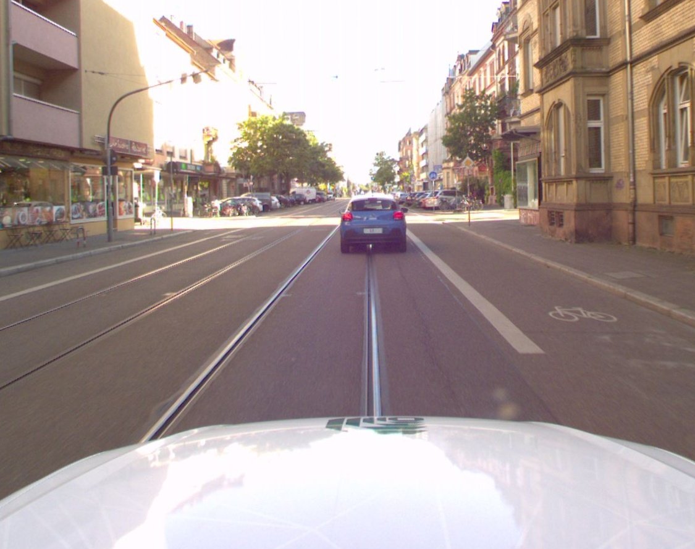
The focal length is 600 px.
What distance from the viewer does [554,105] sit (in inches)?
685

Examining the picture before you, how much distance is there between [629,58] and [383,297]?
1021 centimetres

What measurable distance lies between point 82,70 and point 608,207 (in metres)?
18.5

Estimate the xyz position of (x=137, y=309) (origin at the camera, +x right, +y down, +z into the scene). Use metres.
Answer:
(-2.90, 0.43, 8.59)

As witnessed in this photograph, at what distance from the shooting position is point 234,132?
7664cm

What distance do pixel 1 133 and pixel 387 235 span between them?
11515 mm

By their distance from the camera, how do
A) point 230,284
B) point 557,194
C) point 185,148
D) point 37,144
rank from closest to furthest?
1. point 230,284
2. point 557,194
3. point 37,144
4. point 185,148

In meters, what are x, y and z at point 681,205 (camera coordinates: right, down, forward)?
(7.20, -1.48, 12.55)

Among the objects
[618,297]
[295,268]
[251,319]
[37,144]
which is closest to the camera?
[251,319]

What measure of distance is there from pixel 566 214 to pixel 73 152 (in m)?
17.5

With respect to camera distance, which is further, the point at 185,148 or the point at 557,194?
the point at 185,148

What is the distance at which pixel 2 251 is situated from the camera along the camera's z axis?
1811cm

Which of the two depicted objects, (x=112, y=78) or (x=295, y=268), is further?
(x=112, y=78)

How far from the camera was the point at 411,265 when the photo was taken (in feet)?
40.6

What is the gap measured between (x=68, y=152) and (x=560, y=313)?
64.6ft

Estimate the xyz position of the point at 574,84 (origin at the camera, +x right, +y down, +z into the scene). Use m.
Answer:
(6.19, -5.09, 15.54)

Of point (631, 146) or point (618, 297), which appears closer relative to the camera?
point (618, 297)

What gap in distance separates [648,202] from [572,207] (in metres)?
2.21

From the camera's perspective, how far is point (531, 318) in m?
7.26

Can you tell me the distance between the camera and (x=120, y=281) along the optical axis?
11320 mm

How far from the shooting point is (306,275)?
11589 mm

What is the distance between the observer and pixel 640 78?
14.0 meters

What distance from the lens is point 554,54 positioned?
16647 mm
